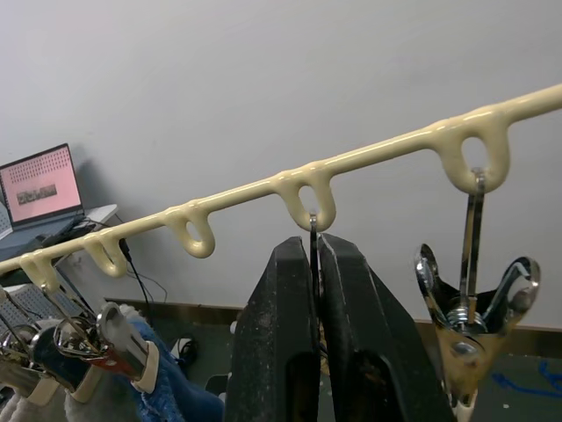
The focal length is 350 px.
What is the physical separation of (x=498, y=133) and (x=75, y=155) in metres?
1.213

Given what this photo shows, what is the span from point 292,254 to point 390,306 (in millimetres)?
25

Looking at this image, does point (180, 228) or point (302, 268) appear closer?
point (302, 268)

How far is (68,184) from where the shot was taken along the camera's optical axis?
3.401 ft

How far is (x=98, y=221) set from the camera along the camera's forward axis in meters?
0.976

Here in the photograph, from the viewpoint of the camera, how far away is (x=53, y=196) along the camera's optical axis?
41.43 inches

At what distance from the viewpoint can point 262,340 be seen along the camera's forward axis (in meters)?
0.062

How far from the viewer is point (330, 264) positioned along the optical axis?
0.084 meters

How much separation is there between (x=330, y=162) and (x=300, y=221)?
0.021 meters

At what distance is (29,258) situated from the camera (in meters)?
0.138

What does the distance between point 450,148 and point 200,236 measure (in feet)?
0.276

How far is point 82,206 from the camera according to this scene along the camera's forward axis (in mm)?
1038

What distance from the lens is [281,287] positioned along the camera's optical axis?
0.071m

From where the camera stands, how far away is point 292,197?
0.353 ft

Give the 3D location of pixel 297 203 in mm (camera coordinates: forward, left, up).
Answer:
(108, -5, 2)

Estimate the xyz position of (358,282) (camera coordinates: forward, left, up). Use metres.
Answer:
(0.074, -0.016, -0.016)

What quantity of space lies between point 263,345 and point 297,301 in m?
0.011

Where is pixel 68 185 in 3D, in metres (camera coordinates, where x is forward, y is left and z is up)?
(1.037, 0.656, 0.074)

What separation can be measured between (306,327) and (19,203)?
1.329m
